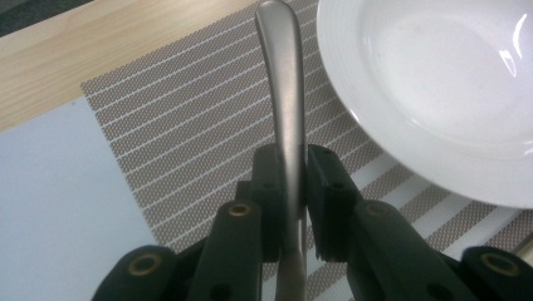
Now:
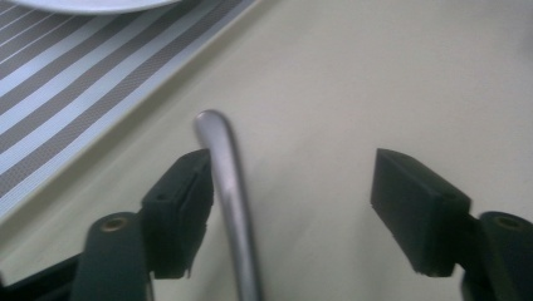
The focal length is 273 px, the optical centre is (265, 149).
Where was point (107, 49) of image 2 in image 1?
[415, 189]
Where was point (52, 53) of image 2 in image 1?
[363, 178]
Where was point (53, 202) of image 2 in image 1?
out of view
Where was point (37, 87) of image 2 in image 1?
hidden
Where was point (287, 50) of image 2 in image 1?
out of view
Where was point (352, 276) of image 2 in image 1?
out of view
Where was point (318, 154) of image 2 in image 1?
out of view
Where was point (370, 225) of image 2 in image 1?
out of view
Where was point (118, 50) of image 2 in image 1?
[425, 194]
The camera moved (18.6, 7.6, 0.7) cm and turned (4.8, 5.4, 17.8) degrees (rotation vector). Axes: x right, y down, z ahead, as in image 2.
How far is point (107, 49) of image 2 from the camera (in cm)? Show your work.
Same point in image 1: (415, 189)
Lens distortion: small
Without the rotation = (415, 189) rotated by (-4.8, -5.4, -17.8) degrees = (393, 167)
Parallax in x = 393 - 107 = 286 px
Pixels from centre = 393 - 265 = 128 px
Depth = (focal length × move right - pixels from centre × move ahead) / parallax = (273 × 18.6 - 128 × 0.7) / 286 = (5077.8 - 89.6) / 286 = 4988.2 / 286 = 17.4 cm
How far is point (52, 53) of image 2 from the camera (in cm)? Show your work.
Same point in image 1: (363, 178)
Lens distortion: small
Without the rotation = (363, 178) rotated by (-4.8, -5.4, -17.8) degrees = (343, 173)
Parallax in x = 343 - 52 = 291 px
Pixels from centre = 343 - 265 = 78 px
Depth = (focal length × move right - pixels from centre × move ahead) / parallax = (273 × 18.6 - 78 × 0.7) / 291 = (5077.8 - 54.6) / 291 = 5023.2 / 291 = 17.3 cm
